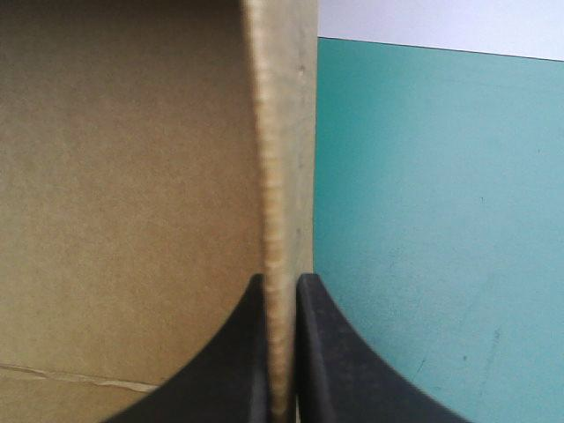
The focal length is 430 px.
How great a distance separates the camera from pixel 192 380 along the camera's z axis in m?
0.070

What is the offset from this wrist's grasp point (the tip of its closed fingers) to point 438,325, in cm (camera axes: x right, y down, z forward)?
(15.4, 10.1, 31.2)

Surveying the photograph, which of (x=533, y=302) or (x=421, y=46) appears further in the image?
(x=421, y=46)

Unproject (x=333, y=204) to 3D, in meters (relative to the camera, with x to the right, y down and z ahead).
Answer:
(0.063, 0.017, 0.525)

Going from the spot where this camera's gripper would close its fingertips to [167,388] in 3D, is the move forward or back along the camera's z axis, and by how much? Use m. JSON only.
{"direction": "back", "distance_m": 0.055}

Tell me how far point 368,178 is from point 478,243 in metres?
0.141

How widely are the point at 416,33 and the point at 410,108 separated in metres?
0.130

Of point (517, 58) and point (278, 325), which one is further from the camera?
point (517, 58)

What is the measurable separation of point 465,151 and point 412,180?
0.232 ft

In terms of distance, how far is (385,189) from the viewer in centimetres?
51.8

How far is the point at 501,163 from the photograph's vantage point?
49.8 cm

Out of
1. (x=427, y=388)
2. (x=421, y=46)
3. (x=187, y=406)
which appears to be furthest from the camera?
(x=421, y=46)

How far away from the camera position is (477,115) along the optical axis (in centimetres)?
53.5

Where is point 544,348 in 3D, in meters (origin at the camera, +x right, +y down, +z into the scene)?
(0.241, 0.144, 0.402)

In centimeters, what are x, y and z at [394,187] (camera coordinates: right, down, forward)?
(13.4, -0.4, 51.7)

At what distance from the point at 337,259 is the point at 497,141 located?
0.234m

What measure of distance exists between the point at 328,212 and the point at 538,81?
11.92 inches

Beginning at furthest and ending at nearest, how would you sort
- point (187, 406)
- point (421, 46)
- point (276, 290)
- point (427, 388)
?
point (421, 46)
point (427, 388)
point (276, 290)
point (187, 406)

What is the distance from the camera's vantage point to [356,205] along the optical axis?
518 millimetres

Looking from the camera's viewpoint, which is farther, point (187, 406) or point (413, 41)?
point (413, 41)

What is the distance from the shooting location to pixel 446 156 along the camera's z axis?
519 millimetres

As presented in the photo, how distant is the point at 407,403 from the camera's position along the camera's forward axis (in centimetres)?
6.4

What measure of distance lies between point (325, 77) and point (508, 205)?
0.296 m

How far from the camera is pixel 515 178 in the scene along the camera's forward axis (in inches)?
19.12

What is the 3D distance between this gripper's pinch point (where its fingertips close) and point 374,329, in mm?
355

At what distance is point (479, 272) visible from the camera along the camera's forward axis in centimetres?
44.7

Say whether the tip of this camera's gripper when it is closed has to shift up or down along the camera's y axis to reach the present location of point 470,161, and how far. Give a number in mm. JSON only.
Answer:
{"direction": "up", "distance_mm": 66}
